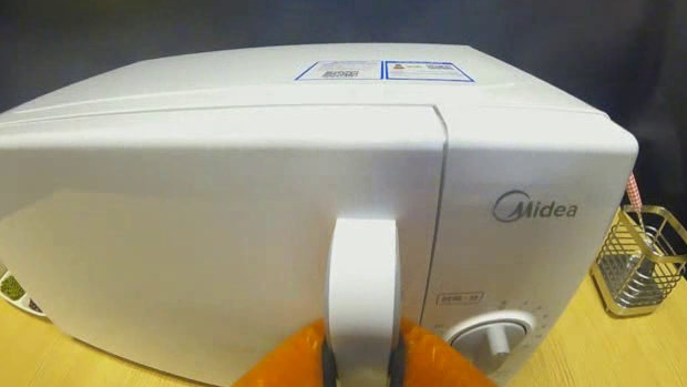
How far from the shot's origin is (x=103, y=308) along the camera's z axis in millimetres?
169

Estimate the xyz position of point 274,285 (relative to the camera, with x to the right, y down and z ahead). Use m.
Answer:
(-0.026, 0.039, 0.130)

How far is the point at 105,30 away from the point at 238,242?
0.674 metres

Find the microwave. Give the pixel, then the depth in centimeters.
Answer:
[311, 201], 10.7 centimeters

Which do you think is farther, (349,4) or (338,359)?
(349,4)

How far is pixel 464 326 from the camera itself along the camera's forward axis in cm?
13.8

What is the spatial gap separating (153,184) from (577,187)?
13.8cm

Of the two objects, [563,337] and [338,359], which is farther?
[563,337]

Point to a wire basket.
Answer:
(642, 260)

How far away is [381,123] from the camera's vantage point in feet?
0.322

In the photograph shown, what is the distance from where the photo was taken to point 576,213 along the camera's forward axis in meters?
0.102

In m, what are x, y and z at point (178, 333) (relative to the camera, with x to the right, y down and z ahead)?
(-0.088, 0.085, 0.166)

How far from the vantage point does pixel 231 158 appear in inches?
4.00

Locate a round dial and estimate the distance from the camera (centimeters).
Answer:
(493,338), 13.3 centimeters

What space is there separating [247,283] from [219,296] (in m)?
0.019

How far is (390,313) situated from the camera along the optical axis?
9.7 centimetres

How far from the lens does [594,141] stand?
0.296 ft

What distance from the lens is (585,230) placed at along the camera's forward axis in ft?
0.348

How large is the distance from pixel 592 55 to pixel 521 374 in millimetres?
552

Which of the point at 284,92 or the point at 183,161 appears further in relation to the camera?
the point at 284,92
